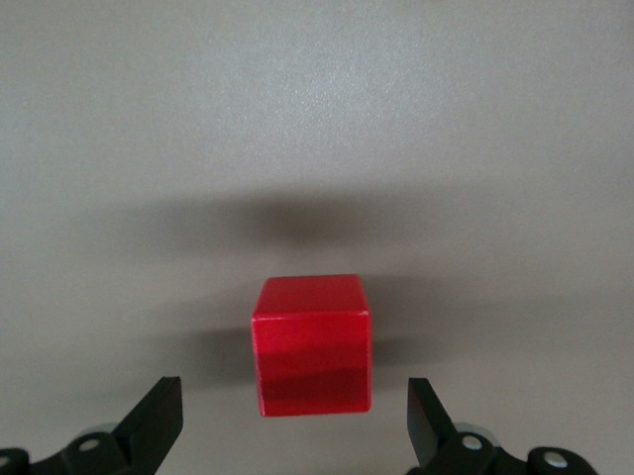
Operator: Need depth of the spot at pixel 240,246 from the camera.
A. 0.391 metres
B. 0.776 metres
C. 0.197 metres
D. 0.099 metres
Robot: C
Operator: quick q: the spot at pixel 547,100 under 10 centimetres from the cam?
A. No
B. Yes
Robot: A
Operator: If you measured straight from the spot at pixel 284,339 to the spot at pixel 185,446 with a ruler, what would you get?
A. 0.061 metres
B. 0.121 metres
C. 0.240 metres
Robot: B
